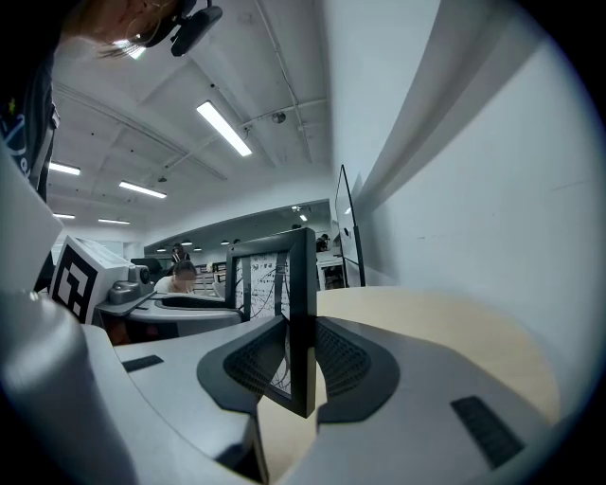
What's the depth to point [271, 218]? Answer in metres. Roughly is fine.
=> 5.14 metres
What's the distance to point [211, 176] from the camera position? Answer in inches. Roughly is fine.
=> 135 inches
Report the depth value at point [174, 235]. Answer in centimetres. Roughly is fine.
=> 372 centimetres
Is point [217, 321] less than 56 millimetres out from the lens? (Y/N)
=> N
